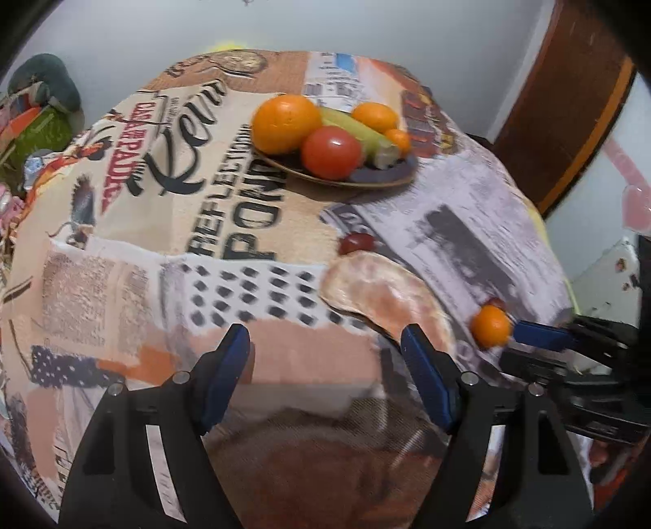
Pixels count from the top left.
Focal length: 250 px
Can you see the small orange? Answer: yes
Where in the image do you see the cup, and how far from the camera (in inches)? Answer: no cup visible
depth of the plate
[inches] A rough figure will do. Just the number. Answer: 9
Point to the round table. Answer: (121, 284)
